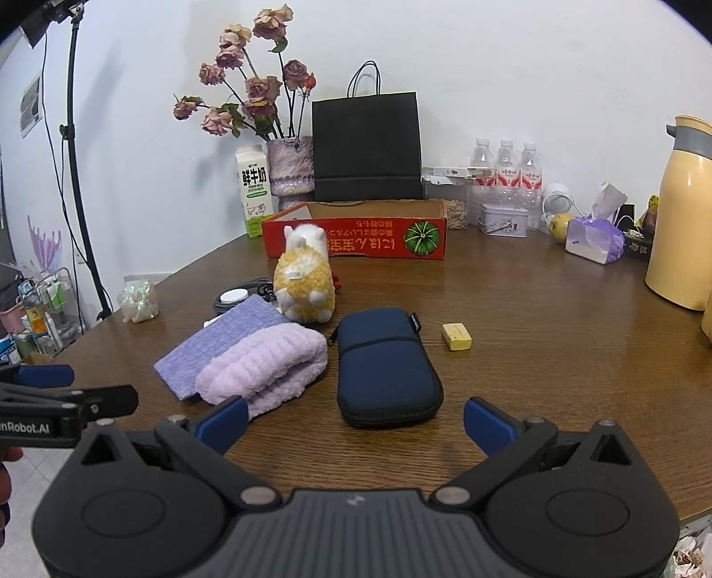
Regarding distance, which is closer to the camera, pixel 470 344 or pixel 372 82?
pixel 470 344

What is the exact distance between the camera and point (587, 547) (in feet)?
0.113

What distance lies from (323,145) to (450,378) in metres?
0.653

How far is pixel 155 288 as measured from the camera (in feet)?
1.700

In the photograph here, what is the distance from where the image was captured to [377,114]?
2.080ft

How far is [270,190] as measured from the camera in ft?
2.467

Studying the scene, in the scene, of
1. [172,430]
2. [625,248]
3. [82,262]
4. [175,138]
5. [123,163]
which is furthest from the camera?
[82,262]

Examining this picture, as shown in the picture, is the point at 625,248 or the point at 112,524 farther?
the point at 625,248

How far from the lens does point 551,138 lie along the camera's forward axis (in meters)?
0.641

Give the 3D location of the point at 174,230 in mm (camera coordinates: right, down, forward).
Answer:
(-656, -325, 1021)

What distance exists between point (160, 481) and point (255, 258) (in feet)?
1.976

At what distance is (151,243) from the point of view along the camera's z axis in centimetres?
106.8

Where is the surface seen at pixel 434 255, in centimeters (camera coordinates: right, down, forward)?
(12.7, -10.7, 52.9)

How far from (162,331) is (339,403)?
0.281m

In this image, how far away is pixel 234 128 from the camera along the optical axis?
2.134 ft

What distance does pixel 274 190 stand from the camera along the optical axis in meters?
0.755

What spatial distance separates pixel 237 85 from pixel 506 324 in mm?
954

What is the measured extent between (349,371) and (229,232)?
2.963 ft

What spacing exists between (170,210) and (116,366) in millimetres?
903

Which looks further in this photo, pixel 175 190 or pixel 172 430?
pixel 175 190

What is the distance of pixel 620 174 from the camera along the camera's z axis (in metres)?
0.619

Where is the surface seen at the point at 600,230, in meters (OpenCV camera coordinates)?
(0.470, -0.175, 0.497)

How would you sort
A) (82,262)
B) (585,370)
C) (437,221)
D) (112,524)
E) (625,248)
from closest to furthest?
(112,524) < (585,370) < (437,221) < (625,248) < (82,262)
